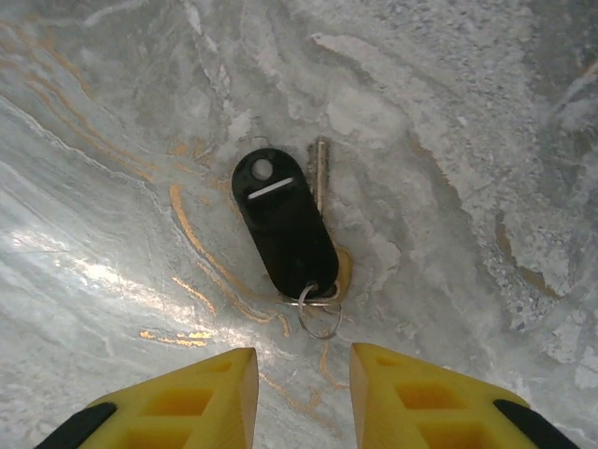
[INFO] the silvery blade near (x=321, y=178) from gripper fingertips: 5.4 centimeters
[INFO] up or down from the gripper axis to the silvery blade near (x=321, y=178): up
